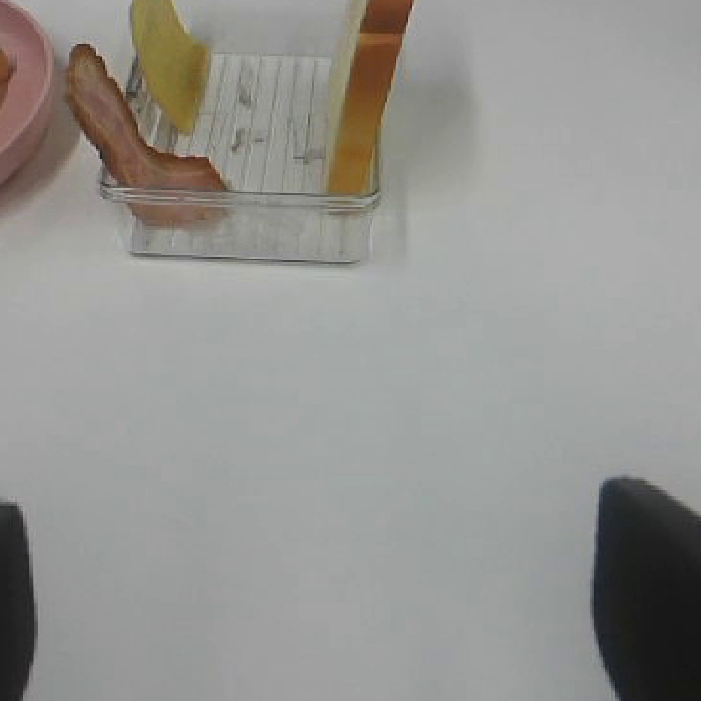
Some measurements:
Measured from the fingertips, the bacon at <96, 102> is 35 cm away.
